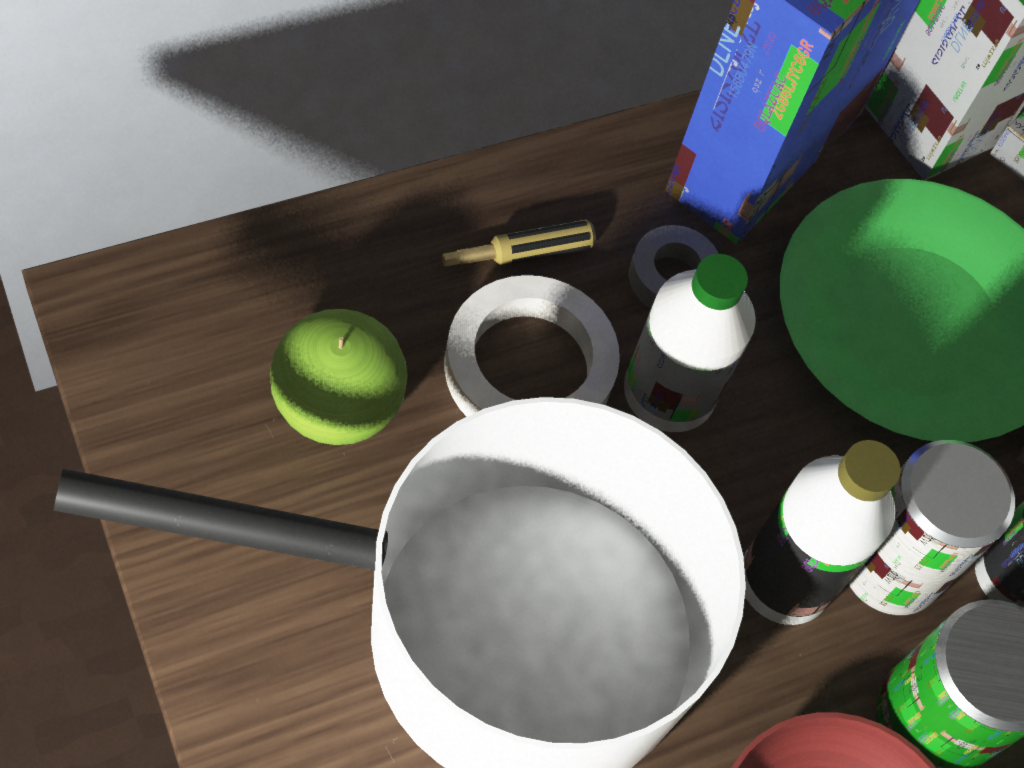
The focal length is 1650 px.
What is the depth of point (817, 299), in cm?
110.5
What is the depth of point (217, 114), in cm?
147.3
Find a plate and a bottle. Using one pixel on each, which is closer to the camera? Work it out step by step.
Plate: at (912, 308), depth ≈ 111.7 cm
Bottle: at (821, 533), depth ≈ 89.8 cm
Compare the depths: 89.8 < 111.7
Closer to the camera: bottle
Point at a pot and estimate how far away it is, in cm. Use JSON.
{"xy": [516, 581], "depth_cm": 99.3}
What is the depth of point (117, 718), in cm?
162.8
